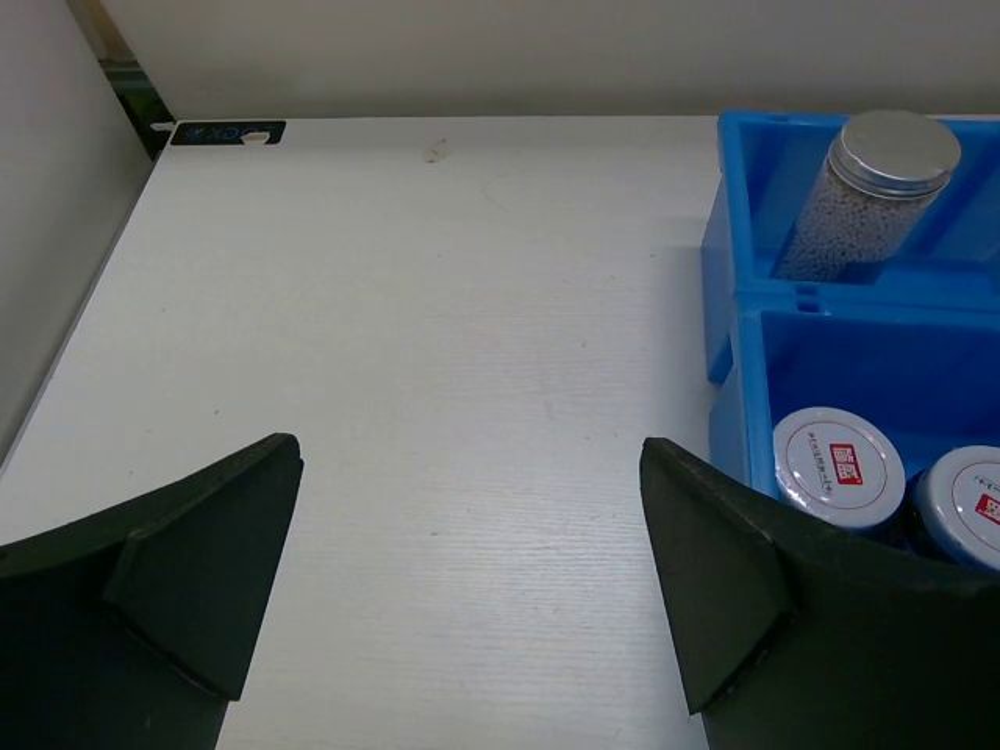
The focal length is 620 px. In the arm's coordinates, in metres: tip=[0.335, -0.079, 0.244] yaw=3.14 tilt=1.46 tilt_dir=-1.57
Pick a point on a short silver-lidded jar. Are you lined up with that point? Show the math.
Short silver-lidded jar: at (891, 163)
Spot straight below the gripper: (489, 634)
Error right in the image ≈ 0.208 m
Error up in the image ≈ 0.194 m
Image right, in the arm's axes = (cos(yaw), sin(yaw)) = (cos(3.14), sin(3.14)) = (-1.000, 0.002)
Image up, in the arm's axes = (-sin(yaw), cos(yaw)) = (-0.002, -1.000)
Move = error right × image right + error up × image up = 0.208 × (-1.000, 0.002) + 0.194 × (-0.002, -1.000) = (-0.208, -0.194) m
New position = tip + move = (0.335, -0.079) + (-0.208, -0.194) = (0.127, -0.273) m
Length of the move = √((-0.208)² + (-0.194)²) = 0.284 m
Lined up (within 0.02 m)? 0.284 ≥ 0.02, so no
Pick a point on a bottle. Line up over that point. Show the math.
Bottle: at (838, 469)
Spot straight below the gripper: (489, 634)
Error right in the image ≈ 0.164 m
Error up in the image ≈ 0.052 m
Image right, in the arm's axes = (cos(yaw), sin(yaw)) = (cos(3.14), sin(3.14)) = (-1.000, 0.002)
Image up, in the arm's axes = (-sin(yaw), cos(yaw)) = (-0.002, -1.000)
Move = error right × image right + error up × image up = 0.164 × (-1.000, 0.002) + 0.052 × (-0.002, -1.000) = (-0.164, -0.052) m
New position = tip + move = (0.335, -0.079) + (-0.164, -0.052) = (0.171, -0.131) m
Length of the move = √((-0.164)² + (-0.052)²) = 0.172 m
Lined up to begin with (within 0.02 m)? 0.172 ≥ 0.02, so no
